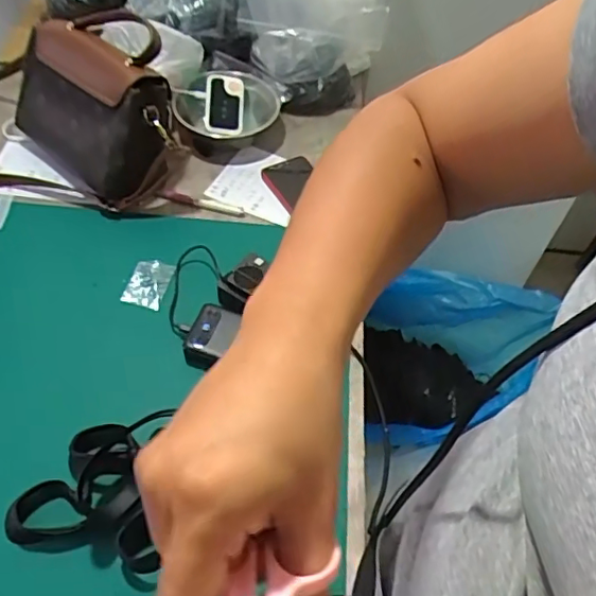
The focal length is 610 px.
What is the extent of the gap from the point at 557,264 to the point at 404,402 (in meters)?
0.647

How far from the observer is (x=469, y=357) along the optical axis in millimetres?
1584

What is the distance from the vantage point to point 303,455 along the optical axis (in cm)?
21.8

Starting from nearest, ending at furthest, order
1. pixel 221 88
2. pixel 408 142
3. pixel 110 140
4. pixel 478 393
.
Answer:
1. pixel 408 142
2. pixel 110 140
3. pixel 221 88
4. pixel 478 393

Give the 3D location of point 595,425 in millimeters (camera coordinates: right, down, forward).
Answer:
(100, 43, 203)

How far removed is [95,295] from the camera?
2.579 feet

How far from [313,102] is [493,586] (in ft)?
2.847

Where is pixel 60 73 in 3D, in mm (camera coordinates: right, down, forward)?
(-317, -300, 810)

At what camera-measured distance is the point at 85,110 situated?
80.7 cm

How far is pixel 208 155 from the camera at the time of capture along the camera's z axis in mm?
927

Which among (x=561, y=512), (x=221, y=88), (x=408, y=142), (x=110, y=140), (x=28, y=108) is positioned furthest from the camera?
(x=221, y=88)

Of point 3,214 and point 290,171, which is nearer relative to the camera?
point 3,214

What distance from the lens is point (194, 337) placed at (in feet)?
2.378

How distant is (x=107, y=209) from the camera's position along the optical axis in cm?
83.9

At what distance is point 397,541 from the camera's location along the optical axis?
0.416 metres

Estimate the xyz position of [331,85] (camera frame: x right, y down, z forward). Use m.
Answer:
(0.056, -0.358, 1.021)

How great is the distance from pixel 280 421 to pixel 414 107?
23.9cm

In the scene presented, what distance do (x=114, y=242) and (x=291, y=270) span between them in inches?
22.82

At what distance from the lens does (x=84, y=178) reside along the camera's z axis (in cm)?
85.1

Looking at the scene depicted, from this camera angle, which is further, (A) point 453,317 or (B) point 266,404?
(A) point 453,317

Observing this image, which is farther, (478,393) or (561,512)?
(478,393)

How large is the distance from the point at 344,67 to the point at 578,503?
37.29 inches

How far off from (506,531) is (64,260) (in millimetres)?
685
